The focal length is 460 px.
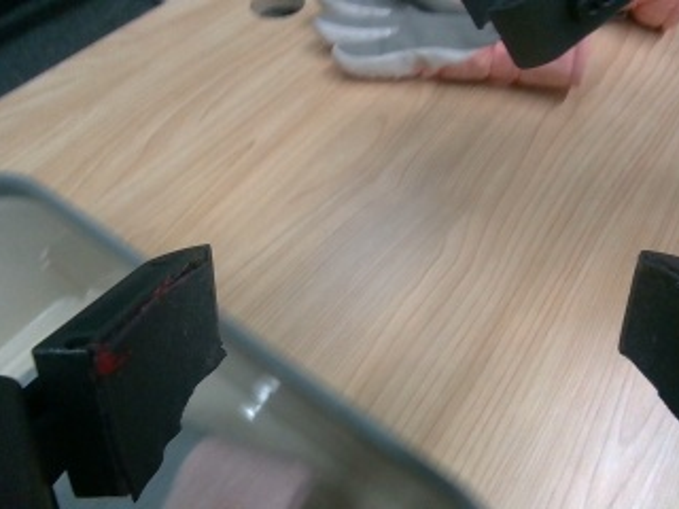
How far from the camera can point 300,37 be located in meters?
0.393

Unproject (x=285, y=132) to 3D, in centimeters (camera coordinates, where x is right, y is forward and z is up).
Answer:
(-3.8, 33.3, 8.7)

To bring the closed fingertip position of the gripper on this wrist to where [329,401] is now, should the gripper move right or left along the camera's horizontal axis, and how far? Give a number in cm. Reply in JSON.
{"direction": "left", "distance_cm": 2.2}

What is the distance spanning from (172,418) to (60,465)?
0.018m

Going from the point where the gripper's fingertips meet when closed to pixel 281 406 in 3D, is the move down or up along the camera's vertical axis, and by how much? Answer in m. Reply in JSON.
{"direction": "down", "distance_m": 0.060}

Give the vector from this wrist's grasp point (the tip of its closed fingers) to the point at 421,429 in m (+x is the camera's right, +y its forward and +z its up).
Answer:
(0.020, 0.107, -0.077)

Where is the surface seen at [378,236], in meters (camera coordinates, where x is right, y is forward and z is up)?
(0.024, 0.280, 0.011)

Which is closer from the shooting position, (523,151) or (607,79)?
(523,151)

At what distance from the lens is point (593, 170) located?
0.969 feet

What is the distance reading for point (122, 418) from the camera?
0.222 ft

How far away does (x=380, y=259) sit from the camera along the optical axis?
27.2cm

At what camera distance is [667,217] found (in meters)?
0.272

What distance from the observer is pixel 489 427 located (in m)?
0.217

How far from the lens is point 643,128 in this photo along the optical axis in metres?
0.313

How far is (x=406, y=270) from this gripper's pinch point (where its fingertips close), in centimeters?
15.5

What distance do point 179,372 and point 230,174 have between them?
248mm

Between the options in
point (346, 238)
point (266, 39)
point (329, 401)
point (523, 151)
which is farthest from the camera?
point (266, 39)

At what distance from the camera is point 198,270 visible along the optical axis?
0.089 metres

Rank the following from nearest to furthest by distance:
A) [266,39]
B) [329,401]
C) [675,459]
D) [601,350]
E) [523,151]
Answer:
[329,401]
[675,459]
[601,350]
[523,151]
[266,39]

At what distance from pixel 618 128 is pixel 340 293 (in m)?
0.236

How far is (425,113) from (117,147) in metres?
0.221

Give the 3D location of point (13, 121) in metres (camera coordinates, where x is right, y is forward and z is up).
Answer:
(-0.240, 0.360, 0.098)

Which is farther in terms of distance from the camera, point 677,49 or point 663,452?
point 677,49

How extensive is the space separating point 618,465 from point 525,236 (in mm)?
131

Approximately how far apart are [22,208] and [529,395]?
9.92 inches

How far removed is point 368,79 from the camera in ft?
1.175

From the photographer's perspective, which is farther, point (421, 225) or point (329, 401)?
point (421, 225)
